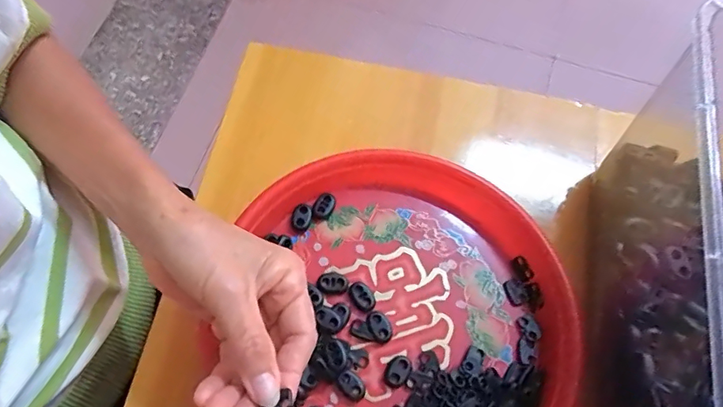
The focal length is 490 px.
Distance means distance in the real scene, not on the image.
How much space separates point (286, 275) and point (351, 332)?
88mm

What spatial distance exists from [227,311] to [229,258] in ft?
0.093

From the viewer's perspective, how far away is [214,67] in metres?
1.072

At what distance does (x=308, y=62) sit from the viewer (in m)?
0.432

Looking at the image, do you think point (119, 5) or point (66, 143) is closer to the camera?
point (66, 143)

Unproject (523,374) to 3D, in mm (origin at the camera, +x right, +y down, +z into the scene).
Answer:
(104, 113, 333)

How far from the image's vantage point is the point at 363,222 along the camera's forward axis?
36.9cm

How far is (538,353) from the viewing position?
34.0 centimetres

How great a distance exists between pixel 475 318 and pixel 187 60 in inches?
34.44

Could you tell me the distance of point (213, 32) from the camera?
3.445ft

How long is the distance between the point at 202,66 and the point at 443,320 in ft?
3.002

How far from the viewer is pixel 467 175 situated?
36.2 centimetres

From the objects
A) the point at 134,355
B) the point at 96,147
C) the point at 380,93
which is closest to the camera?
the point at 96,147

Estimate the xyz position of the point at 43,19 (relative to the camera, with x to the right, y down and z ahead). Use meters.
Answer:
(-0.225, -0.131, 0.326)

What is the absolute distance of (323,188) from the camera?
0.366 m

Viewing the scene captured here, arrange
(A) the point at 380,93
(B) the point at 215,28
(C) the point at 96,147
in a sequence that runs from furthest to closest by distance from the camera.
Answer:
(B) the point at 215,28 > (A) the point at 380,93 > (C) the point at 96,147

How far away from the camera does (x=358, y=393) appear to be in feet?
1.050

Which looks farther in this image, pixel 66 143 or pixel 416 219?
pixel 416 219

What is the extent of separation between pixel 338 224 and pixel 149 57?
852 millimetres

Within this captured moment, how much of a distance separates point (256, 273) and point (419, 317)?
0.133 metres

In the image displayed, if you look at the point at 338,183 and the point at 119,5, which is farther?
the point at 119,5

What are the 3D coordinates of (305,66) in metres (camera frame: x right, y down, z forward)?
(-0.051, -0.121, 0.435)

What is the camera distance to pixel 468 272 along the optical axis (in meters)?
0.362
